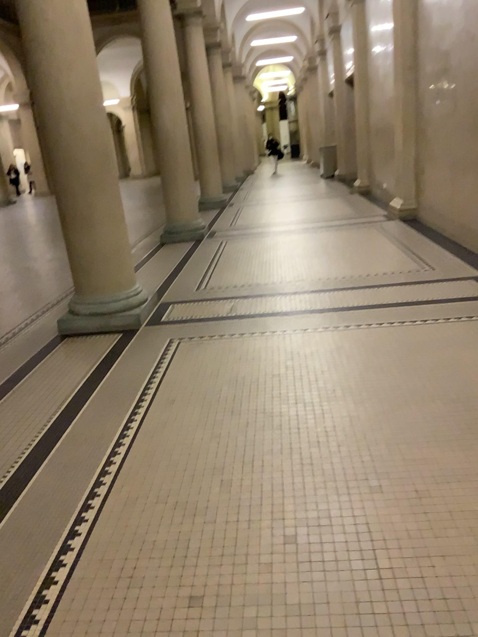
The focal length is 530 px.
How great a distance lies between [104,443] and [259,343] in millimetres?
1465

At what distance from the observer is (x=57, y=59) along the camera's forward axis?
3.99m

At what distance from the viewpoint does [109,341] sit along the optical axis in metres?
4.20

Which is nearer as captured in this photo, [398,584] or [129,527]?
[398,584]

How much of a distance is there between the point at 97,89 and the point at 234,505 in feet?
11.2

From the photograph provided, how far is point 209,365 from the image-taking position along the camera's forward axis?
3.51 m

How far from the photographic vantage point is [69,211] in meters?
4.42

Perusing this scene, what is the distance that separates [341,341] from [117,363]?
158 centimetres

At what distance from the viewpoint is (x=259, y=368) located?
340 cm

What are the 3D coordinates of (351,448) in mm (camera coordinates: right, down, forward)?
(520, 627, 2432)

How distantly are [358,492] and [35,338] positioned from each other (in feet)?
10.5

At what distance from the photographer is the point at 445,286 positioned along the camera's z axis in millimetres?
4633

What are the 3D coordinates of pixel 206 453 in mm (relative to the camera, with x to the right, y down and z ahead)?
(-149, 675, 2527)

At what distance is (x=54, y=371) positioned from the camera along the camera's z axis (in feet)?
12.2

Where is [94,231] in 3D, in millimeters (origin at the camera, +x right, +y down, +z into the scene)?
(-1190, -665, 4395)

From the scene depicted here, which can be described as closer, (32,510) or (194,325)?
(32,510)

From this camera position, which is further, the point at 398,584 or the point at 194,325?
the point at 194,325

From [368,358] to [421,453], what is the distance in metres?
1.09

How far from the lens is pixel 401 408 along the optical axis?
2730mm

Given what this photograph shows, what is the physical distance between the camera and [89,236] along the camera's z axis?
4410 mm

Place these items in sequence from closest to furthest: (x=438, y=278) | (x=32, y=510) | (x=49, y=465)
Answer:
(x=32, y=510)
(x=49, y=465)
(x=438, y=278)

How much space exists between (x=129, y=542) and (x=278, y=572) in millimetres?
584

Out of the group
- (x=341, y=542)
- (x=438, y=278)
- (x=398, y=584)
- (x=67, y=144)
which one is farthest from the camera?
(x=438, y=278)
